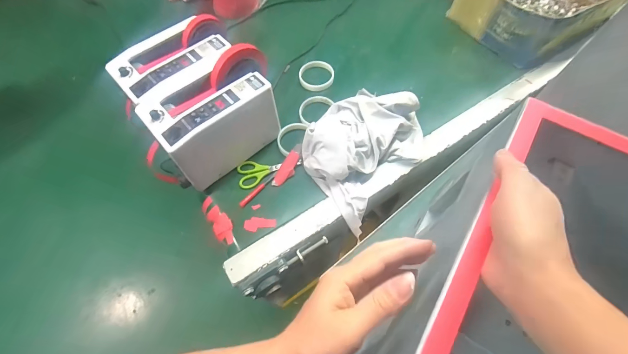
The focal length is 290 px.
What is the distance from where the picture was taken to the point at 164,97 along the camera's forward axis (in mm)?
525

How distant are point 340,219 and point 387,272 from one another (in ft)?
1.084

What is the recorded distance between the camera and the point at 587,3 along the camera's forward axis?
645mm

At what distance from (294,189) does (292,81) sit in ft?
0.928

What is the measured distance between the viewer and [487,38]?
0.729 metres

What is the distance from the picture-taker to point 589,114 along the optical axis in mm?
435

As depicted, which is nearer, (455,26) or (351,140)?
(351,140)

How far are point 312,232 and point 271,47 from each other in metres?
0.612

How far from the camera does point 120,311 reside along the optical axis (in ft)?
4.046

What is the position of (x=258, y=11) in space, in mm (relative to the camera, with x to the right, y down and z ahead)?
(-157, -467, 829)

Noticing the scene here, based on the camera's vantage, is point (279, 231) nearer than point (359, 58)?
Yes

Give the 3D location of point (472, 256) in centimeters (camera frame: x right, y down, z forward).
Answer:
(11.8, 5.9, 21.8)

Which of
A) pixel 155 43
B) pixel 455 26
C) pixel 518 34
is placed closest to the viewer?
pixel 155 43

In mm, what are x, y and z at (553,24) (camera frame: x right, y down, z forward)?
(508, -323, 621)

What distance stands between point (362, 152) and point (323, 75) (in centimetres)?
25.9

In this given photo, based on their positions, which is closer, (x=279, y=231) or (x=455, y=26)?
(x=279, y=231)

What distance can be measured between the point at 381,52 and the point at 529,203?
66.2 cm

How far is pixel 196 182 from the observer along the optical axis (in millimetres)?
557

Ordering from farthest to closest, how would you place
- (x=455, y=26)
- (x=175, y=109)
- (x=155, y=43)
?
(x=455, y=26), (x=155, y=43), (x=175, y=109)

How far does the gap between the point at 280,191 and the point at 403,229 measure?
24.4 cm

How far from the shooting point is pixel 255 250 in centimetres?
52.7

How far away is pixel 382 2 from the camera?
843mm

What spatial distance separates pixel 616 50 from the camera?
1.281 feet
